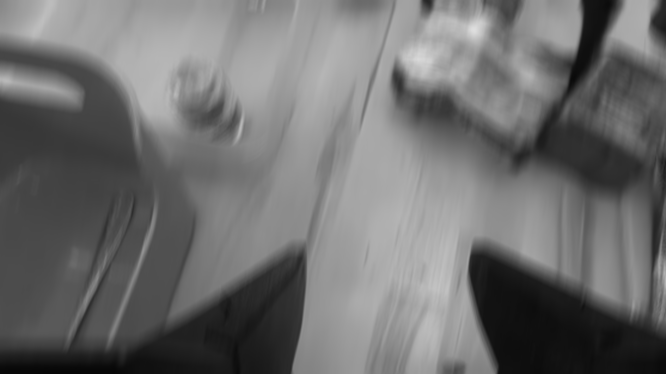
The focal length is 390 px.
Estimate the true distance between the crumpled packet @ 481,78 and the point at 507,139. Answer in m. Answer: About 0.047 metres apart.
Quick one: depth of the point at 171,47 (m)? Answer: Its depth is about 0.339 metres.
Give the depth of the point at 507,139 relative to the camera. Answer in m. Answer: Somewhere near 0.262 metres.
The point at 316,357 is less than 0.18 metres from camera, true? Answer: No
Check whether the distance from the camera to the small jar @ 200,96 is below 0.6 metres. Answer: Yes
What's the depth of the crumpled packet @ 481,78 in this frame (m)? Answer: 0.269 metres from the camera.
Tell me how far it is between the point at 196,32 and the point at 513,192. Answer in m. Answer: About 0.294 metres apart.
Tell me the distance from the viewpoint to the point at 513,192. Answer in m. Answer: Estimated at 0.276 metres.
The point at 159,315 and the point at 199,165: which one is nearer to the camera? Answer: Going with the point at 159,315.
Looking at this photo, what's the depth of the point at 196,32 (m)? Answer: I'd say 0.344 metres.
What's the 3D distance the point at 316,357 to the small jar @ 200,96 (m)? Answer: Somewhere around 0.181 metres.
